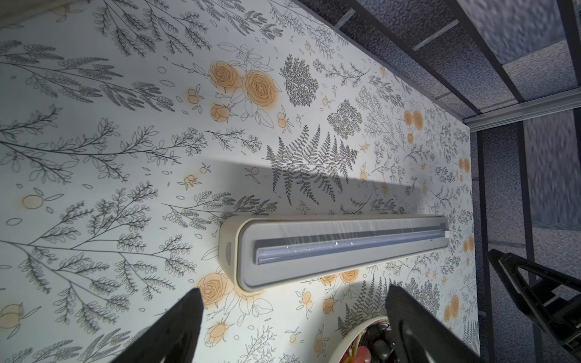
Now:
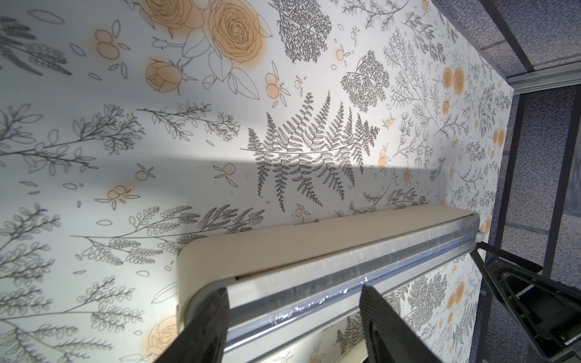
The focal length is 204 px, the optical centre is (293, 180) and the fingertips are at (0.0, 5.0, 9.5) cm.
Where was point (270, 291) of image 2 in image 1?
[288, 234]
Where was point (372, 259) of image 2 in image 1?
[355, 231]
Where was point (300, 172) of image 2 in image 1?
[301, 177]
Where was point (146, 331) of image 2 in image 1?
[196, 281]
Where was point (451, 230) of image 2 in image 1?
[421, 225]
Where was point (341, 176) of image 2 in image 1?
[332, 184]
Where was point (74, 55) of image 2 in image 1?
[177, 101]
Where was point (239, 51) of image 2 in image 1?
[262, 100]
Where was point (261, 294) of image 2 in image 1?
[282, 235]
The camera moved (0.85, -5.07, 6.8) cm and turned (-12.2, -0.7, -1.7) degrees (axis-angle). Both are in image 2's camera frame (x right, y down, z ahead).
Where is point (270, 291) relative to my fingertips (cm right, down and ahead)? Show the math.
Same point in image 1: (288, 234)
Lens distortion: small
With the camera's turn undone = (288, 234) rotated by (12.2, 0.7, 1.7) degrees = (290, 189)
Disparity in y = 189 - 291 = -102 px
Pixels from centre = 189 - 180 = 9 px
Depth = (focal length × move down - pixels from centre × move ahead) / disparity = (204 × (-5.07) - 9 × 6.8) / (-102) = (-1034.28 - 61.2) / (-102) = -1095.48 / (-102) = 10.7 cm
Right of the camera ≈ -1.2 cm
Down from the camera ≈ 5.5 cm
From the fingertips = (right, down, depth) - fingertips = (-1.2, 5.5, 10.7) - (0.0, 5.0, 9.5) = (-1.2, 0.5, 1.2) cm
Between the fingers? maybe
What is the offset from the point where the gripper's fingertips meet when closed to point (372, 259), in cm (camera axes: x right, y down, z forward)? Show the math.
Same point in image 1: (355, 231)
Lens distortion: small
With the camera's turn undone = (355, 231) rotated by (12.2, 0.7, 1.7) degrees = (355, 188)
Disparity in y = 188 - 259 = -71 px
Pixels from centre = 188 - 180 = 8 px
Depth = (focal length × move down - pixels from centre × move ahead) / disparity = (204 × (-5.07) - 8 × 6.8) / (-71) = (-1034.28 - 54.4) / (-71) = -1088.68 / (-71) = 15.3 cm
Right of the camera ≈ 5.9 cm
Down from the camera ≈ 5.5 cm
From the fingertips = (right, down, depth) - fingertips = (5.9, 5.5, 15.3) - (0.0, 5.0, 9.5) = (5.9, 0.5, 5.8) cm
Between the fingers? no
